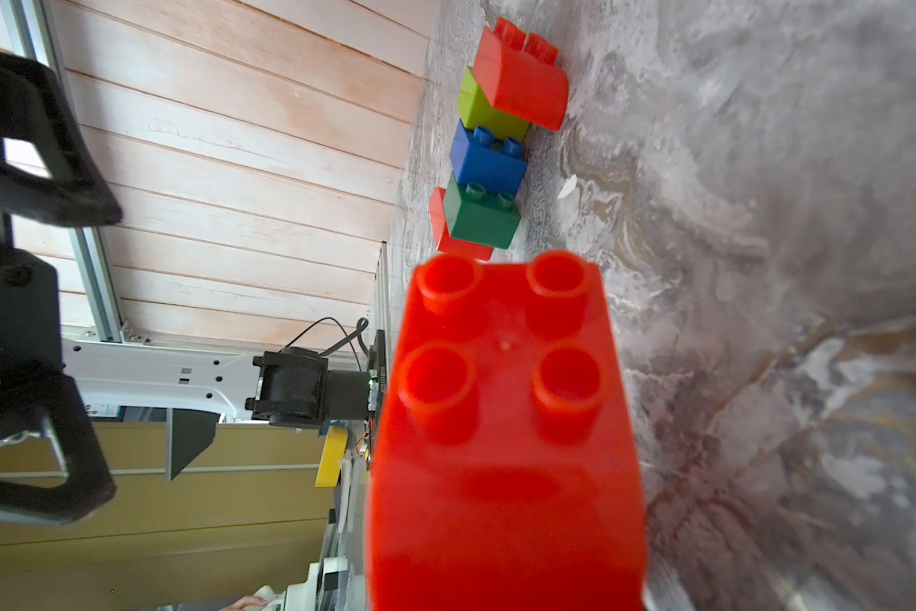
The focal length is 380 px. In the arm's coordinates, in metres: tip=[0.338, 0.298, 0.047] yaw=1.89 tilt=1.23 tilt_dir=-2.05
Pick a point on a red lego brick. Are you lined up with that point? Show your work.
Red lego brick: pixel (519, 77)
Where the gripper would land if lowered straight down: (623, 531)
Offset right in the image ≈ -0.017 m
Offset up in the image ≈ 0.156 m
Image right, in the arm's axes = (cos(yaw), sin(yaw)) = (cos(1.89), sin(1.89)) = (-0.314, 0.949)
Image up, in the arm's axes = (-sin(yaw), cos(yaw)) = (-0.949, -0.314)
Move = offset right * image right + offset up * image up = -0.017 * (-0.314, 0.949) + 0.156 * (-0.949, -0.314) = (-0.143, -0.065) m
New position = tip + move = (0.338, 0.298) + (-0.143, -0.065) = (0.195, 0.233) m
Length of the move = sqrt((-0.143)^2 + (-0.065)^2) = 0.157 m
Lined up (within 0.02 m)? 0.157 >= 0.02, so no
